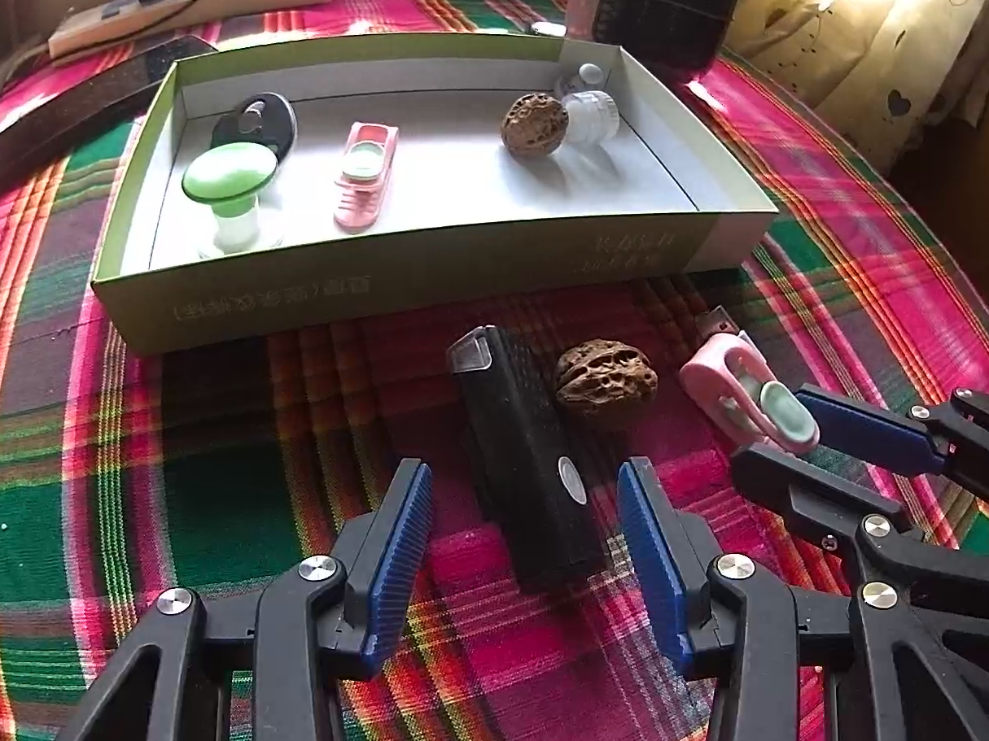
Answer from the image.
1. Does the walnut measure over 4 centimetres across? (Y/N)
N
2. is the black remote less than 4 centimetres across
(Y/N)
Y
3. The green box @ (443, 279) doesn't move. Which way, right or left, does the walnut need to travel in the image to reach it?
left
